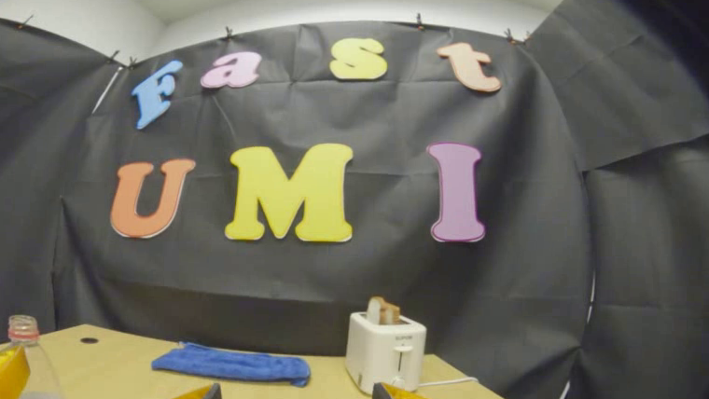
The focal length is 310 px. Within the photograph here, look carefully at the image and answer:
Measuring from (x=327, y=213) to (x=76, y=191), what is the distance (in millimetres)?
962

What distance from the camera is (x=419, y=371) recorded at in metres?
0.486

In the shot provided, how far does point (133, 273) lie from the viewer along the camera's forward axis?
0.687 meters

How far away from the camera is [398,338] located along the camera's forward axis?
48.7 cm

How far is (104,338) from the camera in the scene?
1.736 ft

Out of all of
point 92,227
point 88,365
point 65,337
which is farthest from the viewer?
point 92,227

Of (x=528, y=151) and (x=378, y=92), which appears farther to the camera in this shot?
(x=378, y=92)

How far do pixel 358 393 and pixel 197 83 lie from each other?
124.7 centimetres

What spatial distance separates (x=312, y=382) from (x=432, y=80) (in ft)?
3.429

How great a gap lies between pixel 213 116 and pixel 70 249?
2.495 ft

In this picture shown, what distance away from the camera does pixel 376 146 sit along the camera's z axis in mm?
842

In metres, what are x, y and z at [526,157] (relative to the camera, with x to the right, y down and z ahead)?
(0.526, -0.172, 0.796)

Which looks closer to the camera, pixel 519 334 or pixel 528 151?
pixel 519 334

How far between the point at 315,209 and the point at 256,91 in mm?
530

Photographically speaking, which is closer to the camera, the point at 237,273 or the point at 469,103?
the point at 237,273

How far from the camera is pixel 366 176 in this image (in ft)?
2.655

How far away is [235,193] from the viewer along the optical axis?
0.802 m

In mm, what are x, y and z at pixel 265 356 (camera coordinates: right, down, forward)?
(-205, 424, 596)

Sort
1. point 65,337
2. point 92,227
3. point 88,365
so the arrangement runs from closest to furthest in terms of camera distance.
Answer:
point 88,365, point 65,337, point 92,227

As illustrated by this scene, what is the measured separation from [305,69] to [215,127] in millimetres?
390

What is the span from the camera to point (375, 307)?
61.5cm

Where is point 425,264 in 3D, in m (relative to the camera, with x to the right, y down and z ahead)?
(0.188, 0.181, 0.737)

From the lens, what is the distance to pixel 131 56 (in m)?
1.074
